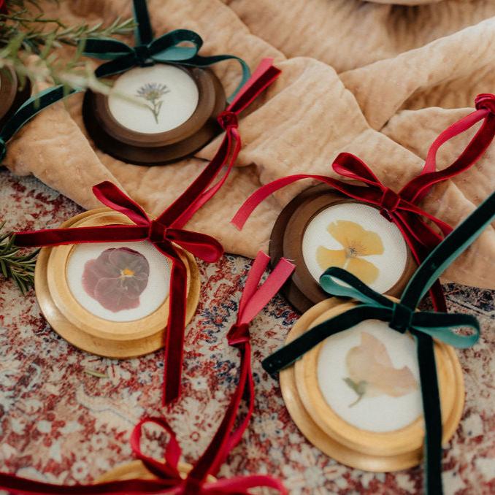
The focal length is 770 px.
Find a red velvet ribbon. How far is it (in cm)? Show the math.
Position in the image: (170, 225)
Edges: (164, 403), (266, 58)
Size in pixels = sqrt((266 - 164)^2 + (403 - 58)^2) = 360 px
Real size ≈ 15.9 cm
Depth = focal length * real size / size in pixels = 770 * 15.9 / 360 = 34.0 cm
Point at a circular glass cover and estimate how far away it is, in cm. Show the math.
Position in the image: (371, 377)
Edges: (342, 331), (404, 425)
Size in pixels = sqrt((404 - 342)^2 + (425 - 331)^2) = 113 px
Real size ≈ 4.6 cm
Depth = focal length * real size / size in pixels = 770 * 4.6 / 113 = 31.3 cm
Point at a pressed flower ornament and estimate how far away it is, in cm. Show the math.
Position in the image: (132, 269)
Edges: (77, 345), (275, 68)
Size in pixels = sqrt((275 - 77)^2 + (345 - 68)^2) = 340 px
Real size ≈ 14.9 cm
Depth = focal length * real size / size in pixels = 770 * 14.9 / 340 = 33.7 cm
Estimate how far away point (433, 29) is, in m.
0.40
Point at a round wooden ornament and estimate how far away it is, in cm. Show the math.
Position in the image: (367, 393)
Edges: (287, 342), (452, 434)
Size in pixels = sqrt((452 - 287)^2 + (434 - 342)^2) = 189 px
Real size ≈ 7.7 cm
Depth = focal length * real size / size in pixels = 770 * 7.7 / 189 = 31.4 cm
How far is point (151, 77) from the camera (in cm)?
38.0
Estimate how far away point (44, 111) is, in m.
0.36
